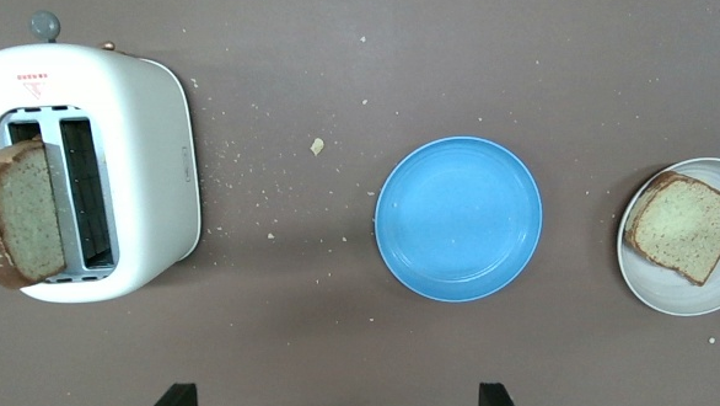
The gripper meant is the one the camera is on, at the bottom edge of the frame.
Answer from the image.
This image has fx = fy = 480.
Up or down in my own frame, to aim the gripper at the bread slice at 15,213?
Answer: The gripper should go up.
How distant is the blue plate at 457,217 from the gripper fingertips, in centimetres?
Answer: 43.7 centimetres in a straight line.
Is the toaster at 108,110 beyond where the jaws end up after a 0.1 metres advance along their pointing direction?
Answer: Yes
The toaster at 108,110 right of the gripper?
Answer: No
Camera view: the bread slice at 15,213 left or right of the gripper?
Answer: My answer: left.
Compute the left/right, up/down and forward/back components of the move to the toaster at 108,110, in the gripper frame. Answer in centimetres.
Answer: Go 20.7 centimetres to the left, 12.7 centimetres up and 24.0 centimetres forward.
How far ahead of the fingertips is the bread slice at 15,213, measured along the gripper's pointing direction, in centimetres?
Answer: Looks like 19.3 centimetres.
